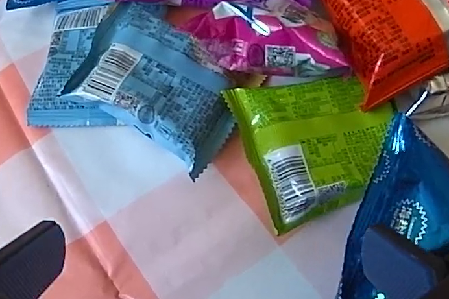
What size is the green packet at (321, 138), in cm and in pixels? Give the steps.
Physical size ≈ 5.9 cm
Endpoints: (300, 83), (347, 203)
Size in pixels = sqrt((347 - 300)^2 + (203 - 83)^2) = 129 px
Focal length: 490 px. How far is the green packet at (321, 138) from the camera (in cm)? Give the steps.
Depth = focal length * physical size / size in pixels = 490 * 5.9 / 129 = 22.4 cm
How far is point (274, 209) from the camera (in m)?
0.198
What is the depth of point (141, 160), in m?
0.225
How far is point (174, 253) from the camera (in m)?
0.202
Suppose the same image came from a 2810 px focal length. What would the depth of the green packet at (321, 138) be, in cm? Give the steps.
Depth = focal length * physical size / size in pixels = 2810 * 5.9 / 129 = 128.5 cm
